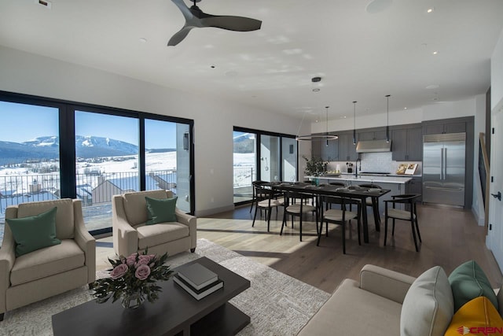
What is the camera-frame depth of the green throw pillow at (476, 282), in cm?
107.6
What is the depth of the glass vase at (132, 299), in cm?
148.2
